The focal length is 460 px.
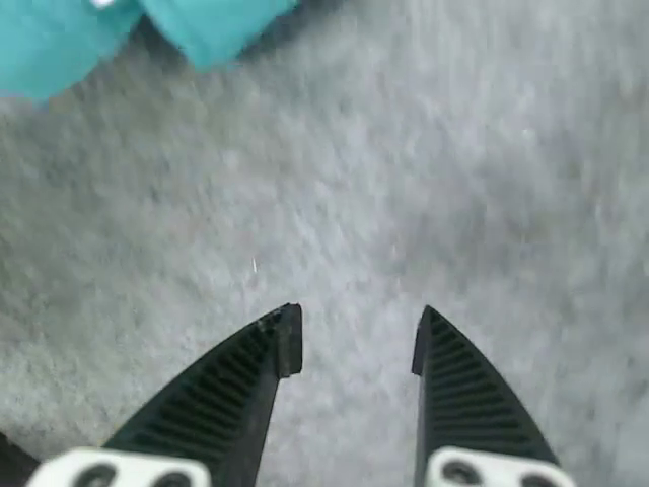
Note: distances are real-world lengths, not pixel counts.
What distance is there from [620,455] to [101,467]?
238 mm

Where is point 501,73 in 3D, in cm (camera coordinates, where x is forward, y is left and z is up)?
(14.7, -5.4, 5.5)

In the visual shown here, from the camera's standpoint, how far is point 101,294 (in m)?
0.185

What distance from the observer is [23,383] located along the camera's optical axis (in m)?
0.205

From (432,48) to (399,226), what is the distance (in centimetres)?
6.1

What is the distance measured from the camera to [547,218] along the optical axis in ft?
0.551

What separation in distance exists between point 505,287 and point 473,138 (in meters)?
0.062

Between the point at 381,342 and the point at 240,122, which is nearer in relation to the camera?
the point at 240,122

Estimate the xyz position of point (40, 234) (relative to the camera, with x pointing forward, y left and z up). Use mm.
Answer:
(174, 111, 3)

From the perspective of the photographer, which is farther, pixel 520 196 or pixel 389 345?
pixel 389 345

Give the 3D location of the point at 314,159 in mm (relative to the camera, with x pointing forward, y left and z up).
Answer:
(160, 7, 29)

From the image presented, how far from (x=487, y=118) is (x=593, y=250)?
0.222ft

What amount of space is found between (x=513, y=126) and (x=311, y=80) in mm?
69

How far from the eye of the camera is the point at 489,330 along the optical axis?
0.621 feet

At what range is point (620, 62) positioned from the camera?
146 mm

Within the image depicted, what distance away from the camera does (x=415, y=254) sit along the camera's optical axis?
175mm

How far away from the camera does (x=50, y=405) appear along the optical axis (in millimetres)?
210

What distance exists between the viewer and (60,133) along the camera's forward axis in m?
0.157

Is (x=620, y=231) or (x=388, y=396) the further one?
(x=388, y=396)

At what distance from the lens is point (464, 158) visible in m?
0.159

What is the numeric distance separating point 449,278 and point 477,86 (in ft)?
0.234
